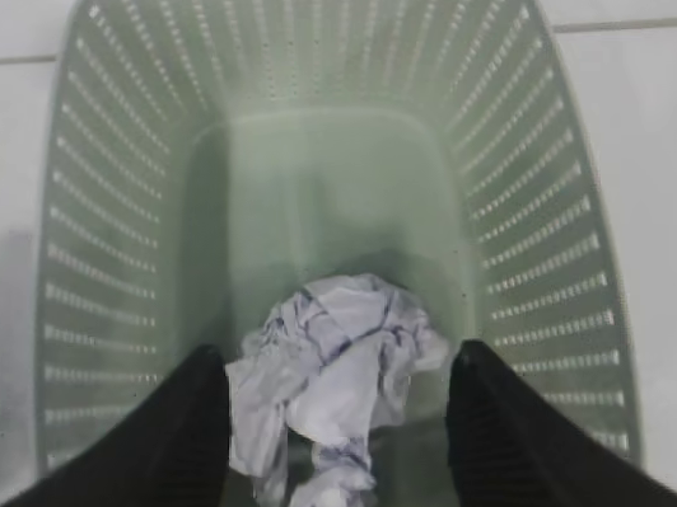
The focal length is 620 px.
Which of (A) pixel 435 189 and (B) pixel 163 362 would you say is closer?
(B) pixel 163 362

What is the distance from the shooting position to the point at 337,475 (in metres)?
0.193

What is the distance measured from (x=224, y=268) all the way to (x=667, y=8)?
0.242 metres

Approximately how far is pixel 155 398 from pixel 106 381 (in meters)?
0.109

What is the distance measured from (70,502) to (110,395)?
13.1 cm

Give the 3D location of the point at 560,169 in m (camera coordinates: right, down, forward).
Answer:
(0.067, -0.026, 0.189)

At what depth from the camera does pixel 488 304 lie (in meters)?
0.241

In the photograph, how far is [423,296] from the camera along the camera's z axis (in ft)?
0.820

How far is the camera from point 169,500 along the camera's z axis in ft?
0.268

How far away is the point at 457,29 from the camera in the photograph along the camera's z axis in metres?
0.220

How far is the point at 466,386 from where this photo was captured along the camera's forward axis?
106 millimetres

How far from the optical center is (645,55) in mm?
289

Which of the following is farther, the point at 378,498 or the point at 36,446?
the point at 378,498

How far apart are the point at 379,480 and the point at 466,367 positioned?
145mm

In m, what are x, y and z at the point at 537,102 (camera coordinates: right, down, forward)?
(0.063, -0.048, 0.196)

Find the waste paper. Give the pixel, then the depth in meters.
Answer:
(327, 388), 0.202 meters

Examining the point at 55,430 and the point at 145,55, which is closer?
the point at 55,430

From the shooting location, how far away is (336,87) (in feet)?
0.862
